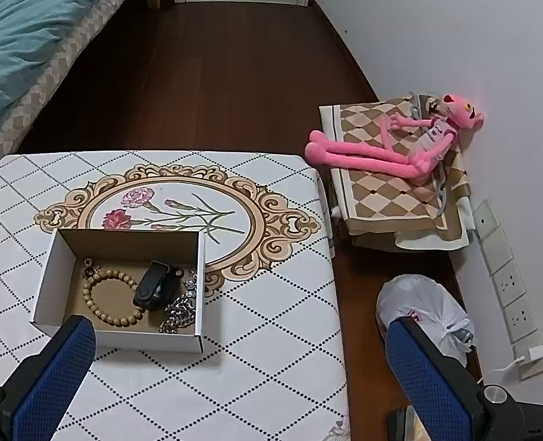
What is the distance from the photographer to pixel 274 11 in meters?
2.078

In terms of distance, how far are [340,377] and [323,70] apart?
1.570m

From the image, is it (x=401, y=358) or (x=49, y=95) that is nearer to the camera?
(x=401, y=358)

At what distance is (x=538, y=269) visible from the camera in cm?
58.5

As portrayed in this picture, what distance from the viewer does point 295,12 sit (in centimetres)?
209.5

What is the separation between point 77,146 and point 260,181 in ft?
3.154

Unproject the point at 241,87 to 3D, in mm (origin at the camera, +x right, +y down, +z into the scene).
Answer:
(-121, -578, 1450)

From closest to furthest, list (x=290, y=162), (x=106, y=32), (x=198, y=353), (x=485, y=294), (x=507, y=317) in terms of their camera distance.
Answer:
(x=198, y=353) < (x=290, y=162) < (x=507, y=317) < (x=485, y=294) < (x=106, y=32)

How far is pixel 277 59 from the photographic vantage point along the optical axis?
1.646 metres

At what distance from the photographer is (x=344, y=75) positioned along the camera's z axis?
162.4 centimetres

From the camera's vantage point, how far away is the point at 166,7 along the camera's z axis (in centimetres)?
200.3

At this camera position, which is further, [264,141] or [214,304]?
[264,141]

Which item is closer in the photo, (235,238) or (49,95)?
(235,238)

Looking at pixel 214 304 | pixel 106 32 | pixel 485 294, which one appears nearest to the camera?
pixel 214 304

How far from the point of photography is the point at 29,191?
0.466 m

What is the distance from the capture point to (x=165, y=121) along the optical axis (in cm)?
126.8

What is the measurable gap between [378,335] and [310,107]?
96.7 centimetres

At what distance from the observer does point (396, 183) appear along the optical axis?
2.888 ft

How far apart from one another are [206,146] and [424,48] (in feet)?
2.735

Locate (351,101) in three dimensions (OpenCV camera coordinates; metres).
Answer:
(0.365, -0.532, 1.491)

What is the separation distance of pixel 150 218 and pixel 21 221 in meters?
0.209

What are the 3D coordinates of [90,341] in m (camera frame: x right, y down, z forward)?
(-0.056, 0.038, 0.095)

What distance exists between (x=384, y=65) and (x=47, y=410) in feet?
4.903
